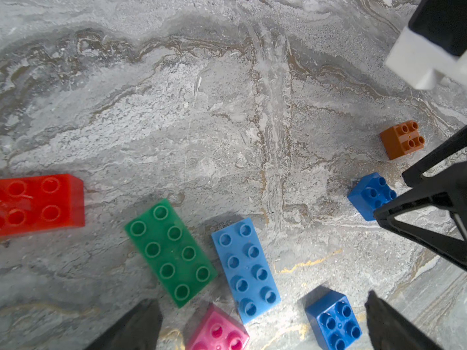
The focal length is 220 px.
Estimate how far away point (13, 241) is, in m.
0.142
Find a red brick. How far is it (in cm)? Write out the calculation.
Pixel: (17, 207)
Opposite edges: (14, 178), (19, 235)
Apparent size = √((19 - 14)² + (235 - 178)²) = 57 px
True size ≈ 3.2 cm
Distance from the camera = focal length · true size / apparent size = 220 · 3.2 / 57 = 12.4 cm
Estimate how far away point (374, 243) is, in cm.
21.9
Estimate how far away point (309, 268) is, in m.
0.195
